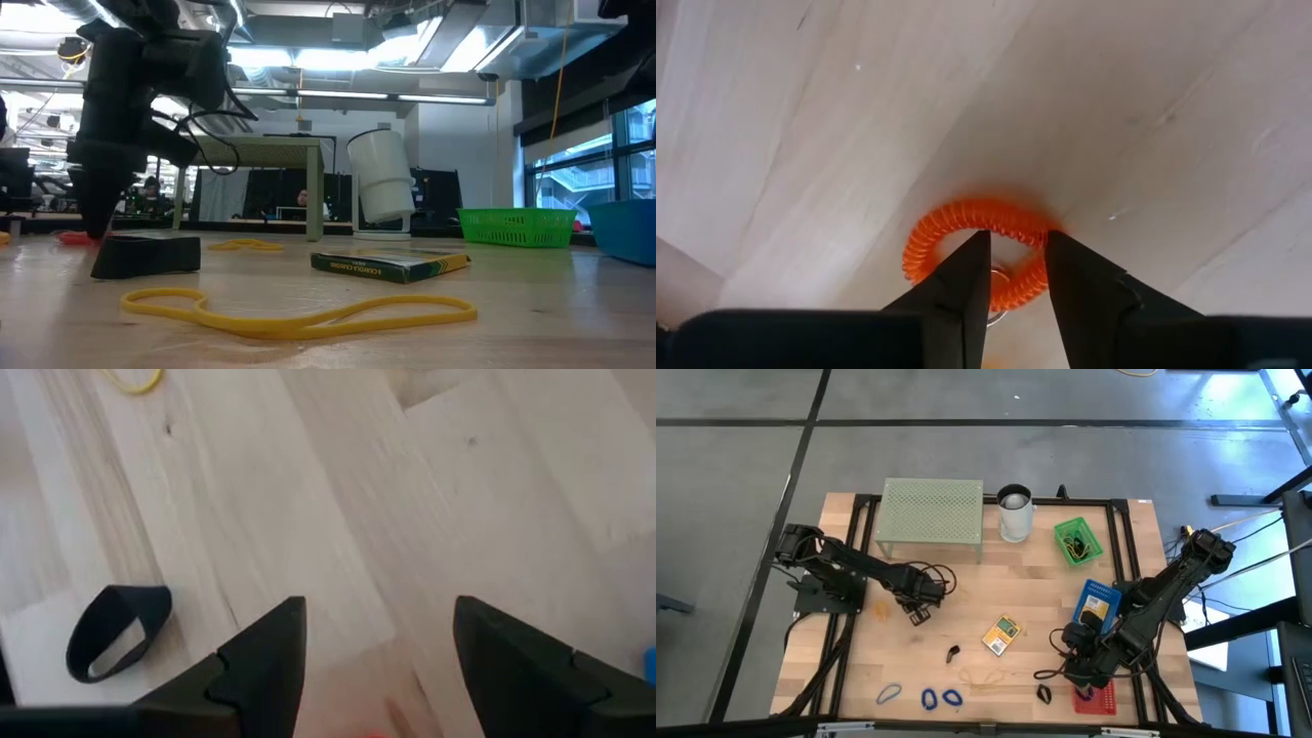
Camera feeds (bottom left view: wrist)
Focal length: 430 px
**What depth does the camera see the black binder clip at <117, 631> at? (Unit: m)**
0.215 meters

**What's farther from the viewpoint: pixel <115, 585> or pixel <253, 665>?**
Pixel <115, 585>

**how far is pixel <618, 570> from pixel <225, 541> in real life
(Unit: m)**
0.178 meters

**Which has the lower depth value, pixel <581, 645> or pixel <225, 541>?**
Pixel <581, 645>

